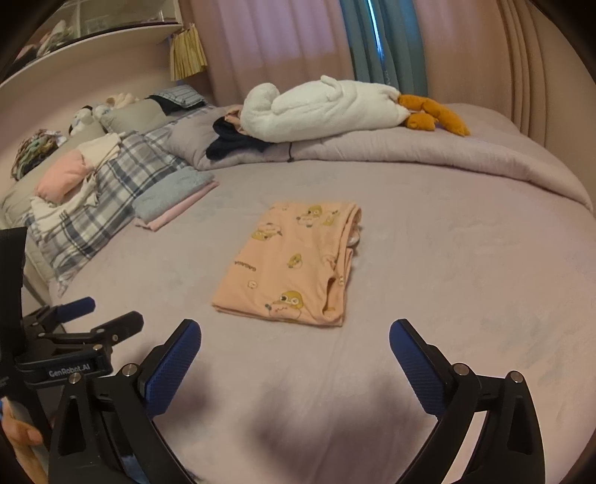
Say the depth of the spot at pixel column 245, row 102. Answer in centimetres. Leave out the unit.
56.0
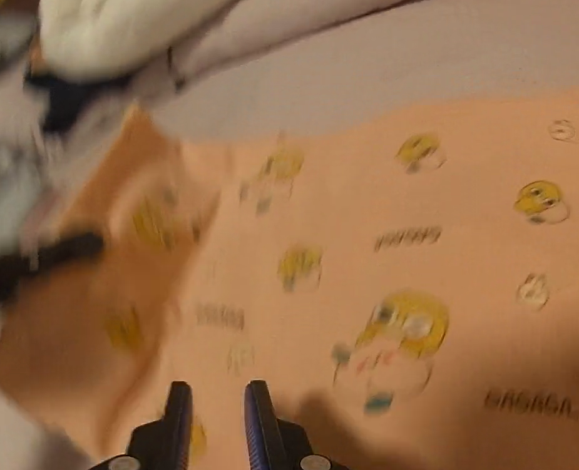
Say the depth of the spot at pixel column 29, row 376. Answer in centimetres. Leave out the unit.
15.9
